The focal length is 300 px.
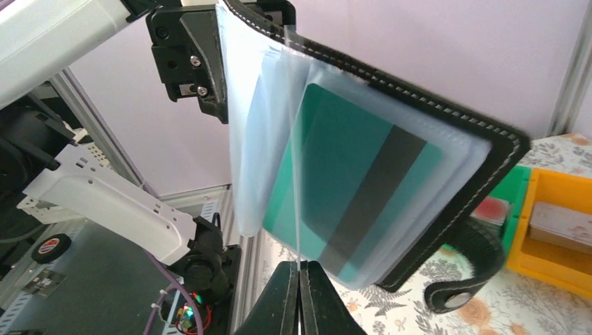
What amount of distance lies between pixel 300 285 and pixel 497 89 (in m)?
0.730

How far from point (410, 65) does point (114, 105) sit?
63.3 centimetres

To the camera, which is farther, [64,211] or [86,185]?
[64,211]

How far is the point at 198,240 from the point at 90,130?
44.8 centimetres

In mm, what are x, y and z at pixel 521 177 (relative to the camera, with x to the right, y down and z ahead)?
(375, 12, 496)

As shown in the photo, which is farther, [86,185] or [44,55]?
[86,185]

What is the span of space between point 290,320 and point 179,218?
1.324 feet

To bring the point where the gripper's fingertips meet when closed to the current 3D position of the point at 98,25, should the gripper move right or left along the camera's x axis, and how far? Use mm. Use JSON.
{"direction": "left", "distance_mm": 173}

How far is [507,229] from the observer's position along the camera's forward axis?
43.1 centimetres

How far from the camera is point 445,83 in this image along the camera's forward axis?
0.624m

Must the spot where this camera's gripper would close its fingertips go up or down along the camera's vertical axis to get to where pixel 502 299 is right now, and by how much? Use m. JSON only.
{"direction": "down", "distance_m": 0.149}

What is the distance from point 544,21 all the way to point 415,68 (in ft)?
0.784

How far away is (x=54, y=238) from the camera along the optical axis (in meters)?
0.734

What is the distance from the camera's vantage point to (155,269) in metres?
0.605

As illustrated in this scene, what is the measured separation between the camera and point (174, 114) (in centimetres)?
66.3

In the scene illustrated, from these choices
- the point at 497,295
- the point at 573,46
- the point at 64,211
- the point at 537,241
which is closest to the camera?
the point at 497,295

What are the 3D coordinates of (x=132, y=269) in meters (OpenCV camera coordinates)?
(-0.341, 0.207, 0.618)

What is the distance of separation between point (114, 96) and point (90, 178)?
36.1 centimetres

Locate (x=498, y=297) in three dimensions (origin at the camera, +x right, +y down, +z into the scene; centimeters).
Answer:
(28.8, 18.2, 42.4)

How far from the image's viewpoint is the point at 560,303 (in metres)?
0.402

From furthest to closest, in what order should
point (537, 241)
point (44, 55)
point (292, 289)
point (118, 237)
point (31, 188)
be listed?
point (118, 237), point (537, 241), point (31, 188), point (44, 55), point (292, 289)

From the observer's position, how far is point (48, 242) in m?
0.726

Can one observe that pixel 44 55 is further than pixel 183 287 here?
No

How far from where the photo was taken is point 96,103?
64.6 cm

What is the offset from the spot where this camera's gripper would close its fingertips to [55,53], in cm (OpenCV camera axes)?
(-21.5, -13.7, 16.6)

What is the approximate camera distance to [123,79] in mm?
613

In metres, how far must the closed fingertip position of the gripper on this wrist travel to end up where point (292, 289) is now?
0.021
